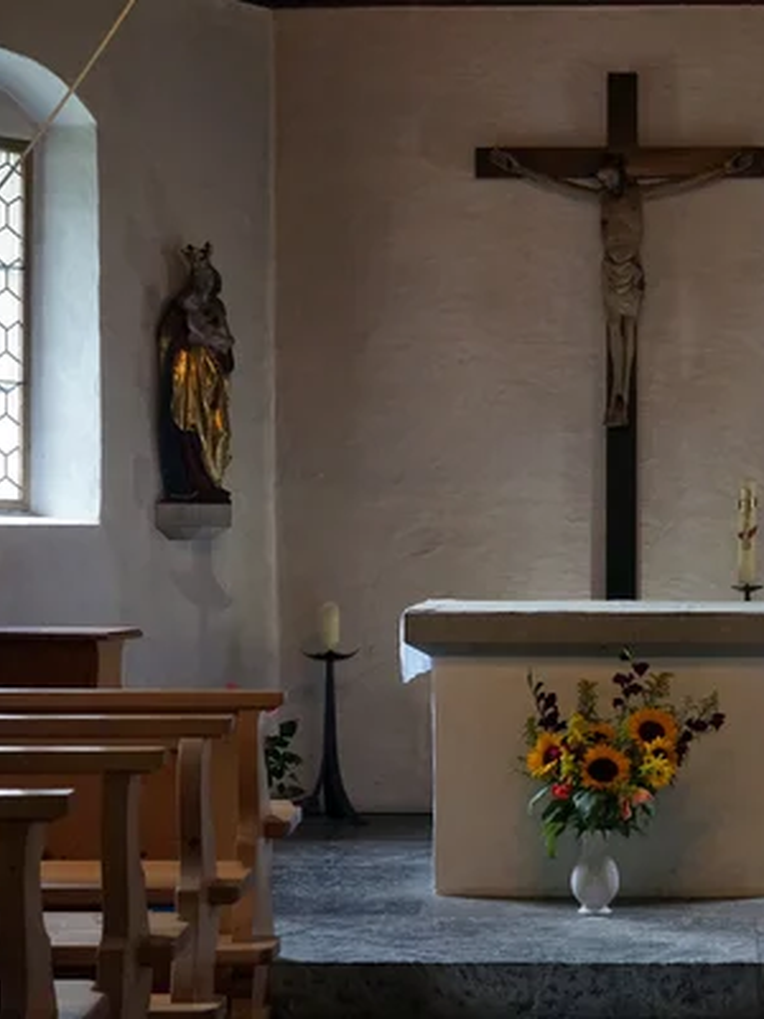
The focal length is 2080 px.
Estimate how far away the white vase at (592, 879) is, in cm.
660.9
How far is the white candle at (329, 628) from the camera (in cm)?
896.1
